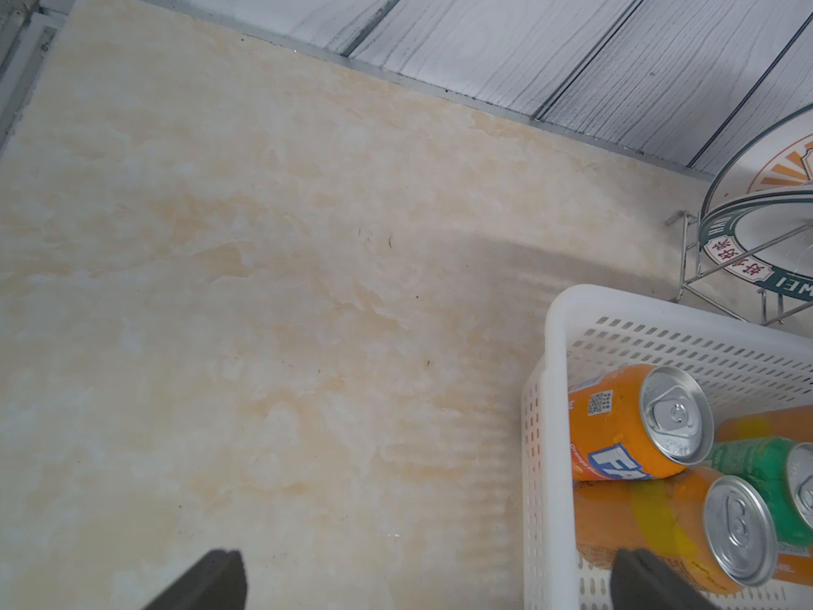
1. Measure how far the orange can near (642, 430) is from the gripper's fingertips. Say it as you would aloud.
eighteen centimetres
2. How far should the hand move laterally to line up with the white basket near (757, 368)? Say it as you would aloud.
right by twenty-eight centimetres
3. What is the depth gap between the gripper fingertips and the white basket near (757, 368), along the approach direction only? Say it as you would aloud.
twenty-one centimetres
